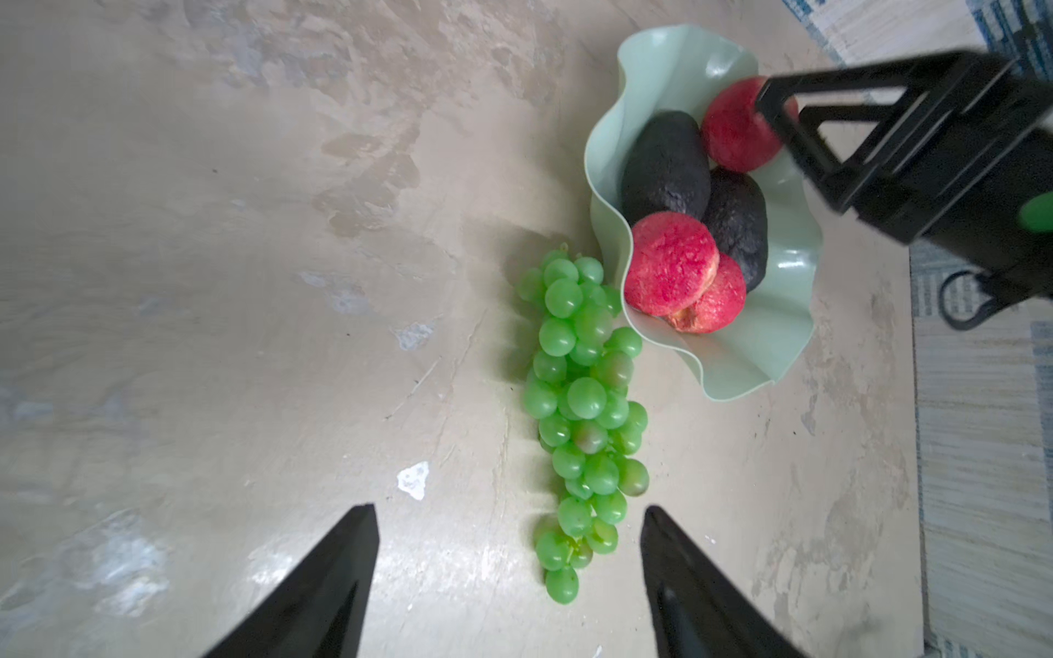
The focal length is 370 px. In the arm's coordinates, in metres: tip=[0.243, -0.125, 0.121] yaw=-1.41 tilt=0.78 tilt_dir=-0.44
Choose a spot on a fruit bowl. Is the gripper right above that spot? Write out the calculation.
Fruit bowl: at (757, 341)
Going straight down, the gripper lands at: (399, 455)
Gap right in the picture ≈ 0.252 m
Gap up in the picture ≈ 0.061 m
Picture right, in the arm's axes = (cos(yaw), sin(yaw)) = (cos(-1.41), sin(-1.41)) = (0.160, -0.987)
Picture up, in the arm's axes = (-sin(yaw), cos(yaw)) = (0.987, 0.160)
Move = gap right * picture right + gap up * picture up = 0.252 * (0.160, -0.987) + 0.061 * (0.987, 0.160) = (0.101, -0.239) m
Target = tip + move = (0.243, -0.125) + (0.101, -0.239) = (0.344, -0.364) m
Length of the move = sqrt(0.101^2 + (-0.239)^2) = 0.259 m
Lined up (within 0.02 m)? 0.259 >= 0.02, so no
